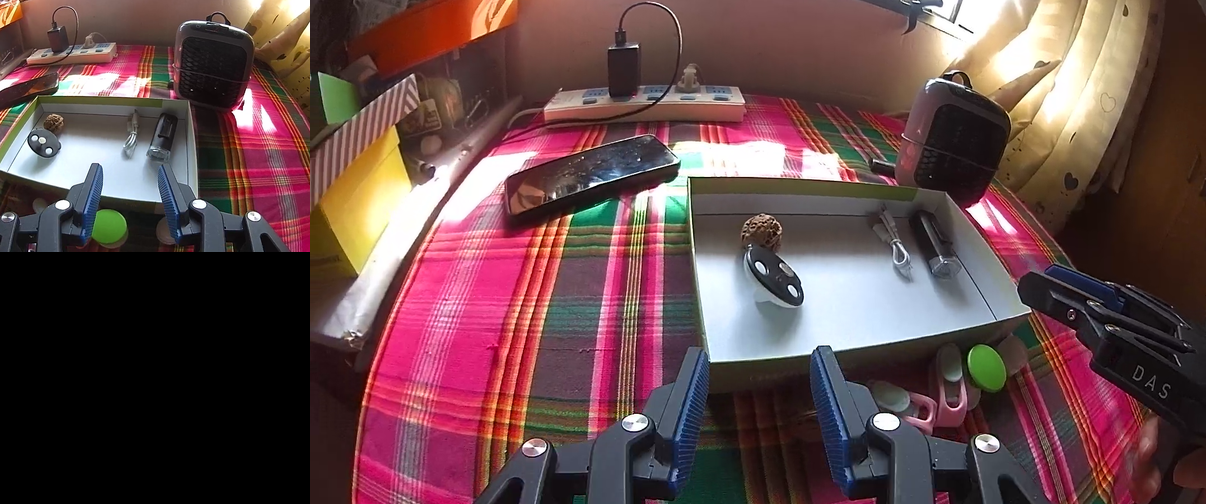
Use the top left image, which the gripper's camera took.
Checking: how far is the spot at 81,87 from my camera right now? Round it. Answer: 33 centimetres.
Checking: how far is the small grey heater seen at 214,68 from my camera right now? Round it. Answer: 24 centimetres.
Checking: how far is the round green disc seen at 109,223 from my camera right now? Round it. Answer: 14 centimetres.
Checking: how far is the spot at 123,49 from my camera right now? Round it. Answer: 47 centimetres.
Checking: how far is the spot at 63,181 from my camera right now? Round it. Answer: 19 centimetres.
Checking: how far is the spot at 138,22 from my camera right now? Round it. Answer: 50 centimetres.
